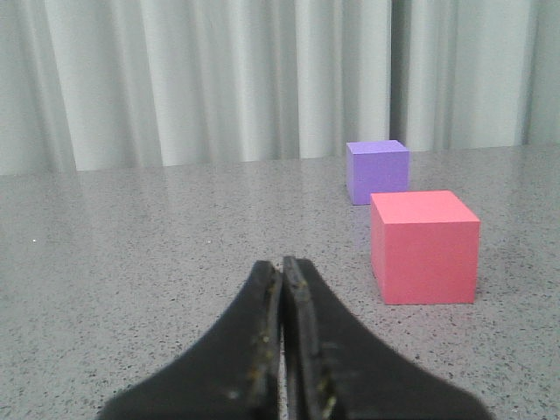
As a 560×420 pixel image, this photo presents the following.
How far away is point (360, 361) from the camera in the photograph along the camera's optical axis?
0.226 feet

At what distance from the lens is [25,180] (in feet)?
2.251

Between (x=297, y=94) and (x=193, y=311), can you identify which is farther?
(x=297, y=94)

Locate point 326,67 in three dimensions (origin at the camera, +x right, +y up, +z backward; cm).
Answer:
(7.4, 19.7, -69.0)

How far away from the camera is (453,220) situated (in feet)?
0.898

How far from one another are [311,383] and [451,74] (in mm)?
728

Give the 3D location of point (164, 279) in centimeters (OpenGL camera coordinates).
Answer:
(-9.5, -7.2, -35.0)

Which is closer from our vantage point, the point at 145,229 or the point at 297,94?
the point at 145,229

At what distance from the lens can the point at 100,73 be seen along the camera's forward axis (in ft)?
2.278

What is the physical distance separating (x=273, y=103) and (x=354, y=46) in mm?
157

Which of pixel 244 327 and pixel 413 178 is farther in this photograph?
pixel 413 178

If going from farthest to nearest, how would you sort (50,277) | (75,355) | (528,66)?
1. (528,66)
2. (50,277)
3. (75,355)

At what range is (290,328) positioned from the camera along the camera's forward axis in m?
0.101

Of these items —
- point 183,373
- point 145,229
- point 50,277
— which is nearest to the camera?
point 183,373

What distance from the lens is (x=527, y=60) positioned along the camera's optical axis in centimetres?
66.7

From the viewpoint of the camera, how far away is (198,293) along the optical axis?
1.068 feet

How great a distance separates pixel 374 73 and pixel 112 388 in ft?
1.916

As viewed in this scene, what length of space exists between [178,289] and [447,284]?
0.196 metres

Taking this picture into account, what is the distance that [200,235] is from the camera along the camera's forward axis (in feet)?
1.412

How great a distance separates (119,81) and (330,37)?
0.352m

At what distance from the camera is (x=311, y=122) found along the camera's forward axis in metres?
0.700

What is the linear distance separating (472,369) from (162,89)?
0.594 meters

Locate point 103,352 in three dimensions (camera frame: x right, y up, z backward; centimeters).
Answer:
(-10.9, -10.0, -26.8)
